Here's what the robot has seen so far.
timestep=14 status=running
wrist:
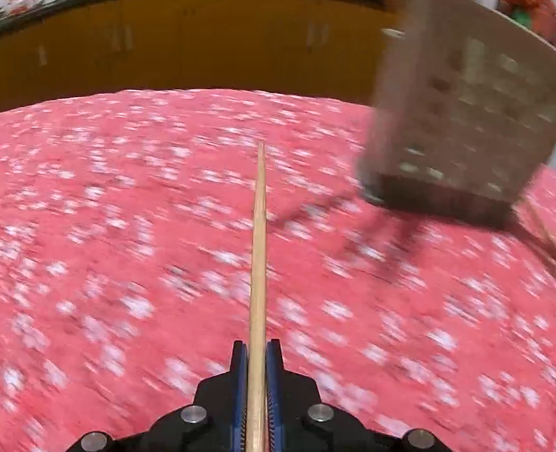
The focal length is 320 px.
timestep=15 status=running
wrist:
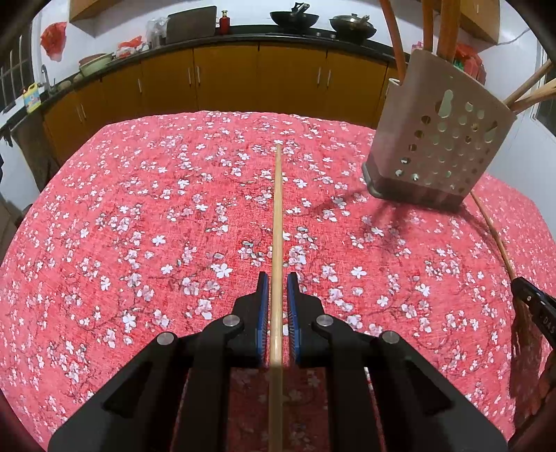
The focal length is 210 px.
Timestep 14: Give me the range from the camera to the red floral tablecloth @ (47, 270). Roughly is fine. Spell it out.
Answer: fourteen centimetres
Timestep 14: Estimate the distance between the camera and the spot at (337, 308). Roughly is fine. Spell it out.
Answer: fifteen centimetres
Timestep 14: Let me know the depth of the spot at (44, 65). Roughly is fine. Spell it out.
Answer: one hundred three centimetres
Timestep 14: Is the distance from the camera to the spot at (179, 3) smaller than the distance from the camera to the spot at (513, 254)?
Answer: nope
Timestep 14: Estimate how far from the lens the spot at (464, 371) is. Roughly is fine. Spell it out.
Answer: thirteen centimetres
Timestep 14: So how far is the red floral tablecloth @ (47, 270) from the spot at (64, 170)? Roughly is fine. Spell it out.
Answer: ten centimetres
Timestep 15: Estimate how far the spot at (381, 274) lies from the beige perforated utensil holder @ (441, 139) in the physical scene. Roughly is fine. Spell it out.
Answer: thirteen centimetres
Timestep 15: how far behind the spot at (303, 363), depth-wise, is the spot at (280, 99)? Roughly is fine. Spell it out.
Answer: one hundred six centimetres
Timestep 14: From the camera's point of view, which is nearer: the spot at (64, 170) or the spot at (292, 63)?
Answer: the spot at (64, 170)
